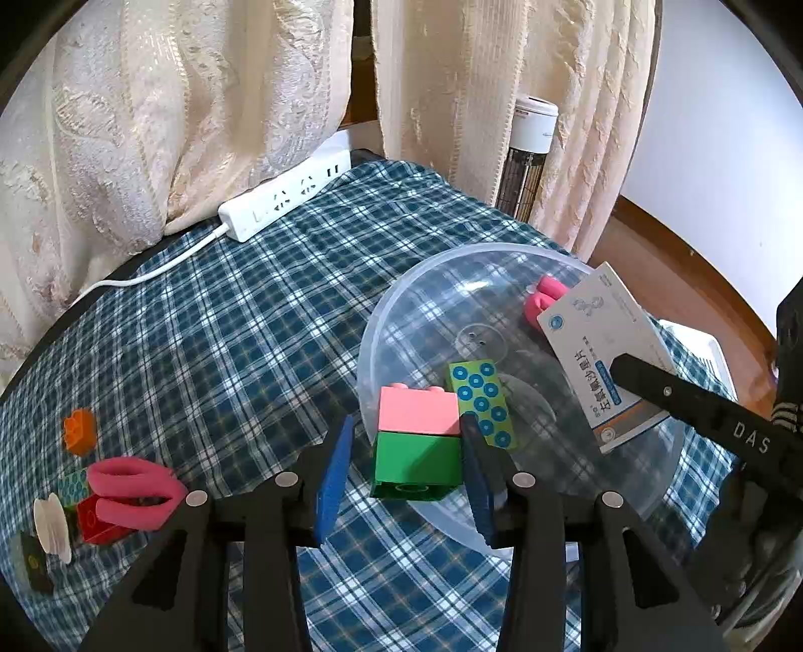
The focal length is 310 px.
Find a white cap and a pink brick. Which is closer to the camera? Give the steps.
White cap: pixel (533, 116), depth ≈ 38.5 cm
Pink brick: pixel (405, 411), depth ≈ 11.2 cm
Depths: 11.2 < 38.5
Closer to the camera: pink brick
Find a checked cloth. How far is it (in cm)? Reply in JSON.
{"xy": [210, 370], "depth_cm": 20.1}
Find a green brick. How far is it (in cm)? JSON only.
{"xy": [414, 467], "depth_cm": 9.9}
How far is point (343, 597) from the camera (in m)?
0.12
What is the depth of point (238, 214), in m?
0.27
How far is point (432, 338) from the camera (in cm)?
21.9
